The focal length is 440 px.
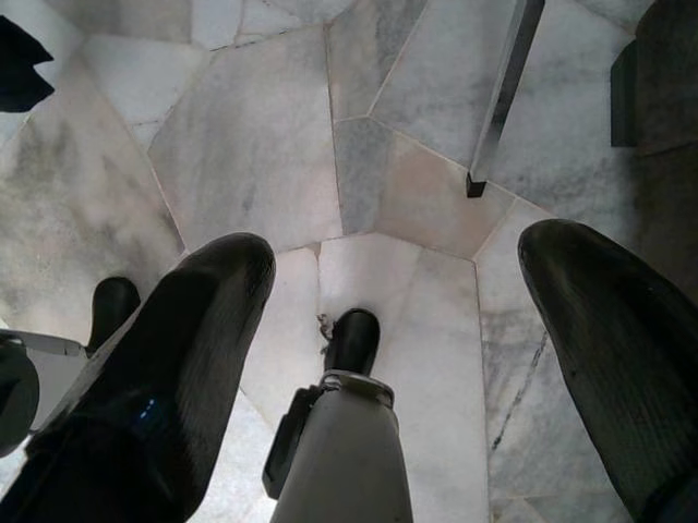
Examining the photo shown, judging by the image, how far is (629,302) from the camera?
6.8 cm

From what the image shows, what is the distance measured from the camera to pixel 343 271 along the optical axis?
65.5cm

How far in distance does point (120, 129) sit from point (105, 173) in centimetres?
7.1

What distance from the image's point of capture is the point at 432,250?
650mm

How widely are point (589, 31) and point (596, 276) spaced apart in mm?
721

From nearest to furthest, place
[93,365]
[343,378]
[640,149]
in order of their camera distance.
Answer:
[93,365] → [343,378] → [640,149]

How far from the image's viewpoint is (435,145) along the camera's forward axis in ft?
2.14

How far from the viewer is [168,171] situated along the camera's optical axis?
26.03 inches

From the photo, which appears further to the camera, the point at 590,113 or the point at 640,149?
the point at 590,113

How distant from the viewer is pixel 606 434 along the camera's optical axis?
7.3 centimetres

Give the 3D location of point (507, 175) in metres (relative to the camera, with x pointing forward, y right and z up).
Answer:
(0.647, 0.233, 0.119)

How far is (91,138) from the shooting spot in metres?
0.66

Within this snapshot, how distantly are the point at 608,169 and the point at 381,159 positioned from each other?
0.33m

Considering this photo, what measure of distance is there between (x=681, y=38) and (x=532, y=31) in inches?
7.01

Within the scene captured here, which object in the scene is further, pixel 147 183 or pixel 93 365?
pixel 147 183

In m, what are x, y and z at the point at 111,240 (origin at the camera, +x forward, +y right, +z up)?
(0.662, -0.356, 0.025)

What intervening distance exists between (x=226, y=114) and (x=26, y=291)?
0.40 metres

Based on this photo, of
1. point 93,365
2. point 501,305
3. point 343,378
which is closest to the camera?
point 93,365

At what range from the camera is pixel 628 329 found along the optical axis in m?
0.07

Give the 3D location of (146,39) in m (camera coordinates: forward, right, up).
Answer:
(0.655, -0.301, 0.324)

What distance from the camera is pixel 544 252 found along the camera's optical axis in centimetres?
9.1

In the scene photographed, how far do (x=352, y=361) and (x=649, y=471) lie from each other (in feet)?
1.80

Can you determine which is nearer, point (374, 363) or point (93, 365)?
point (93, 365)
